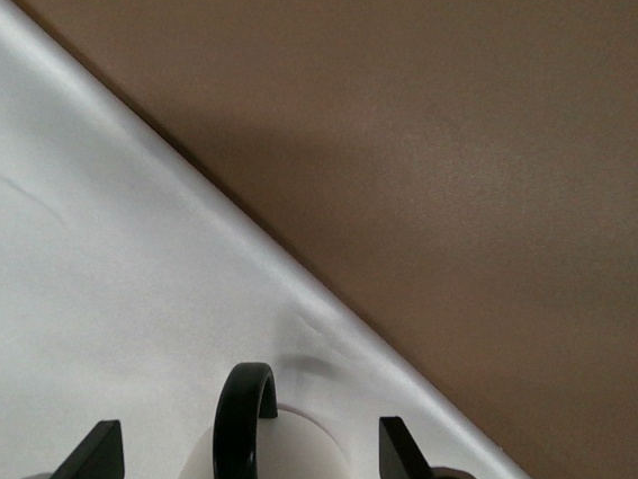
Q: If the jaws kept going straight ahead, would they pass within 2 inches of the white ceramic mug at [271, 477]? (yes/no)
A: yes
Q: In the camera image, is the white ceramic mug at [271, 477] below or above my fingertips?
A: below
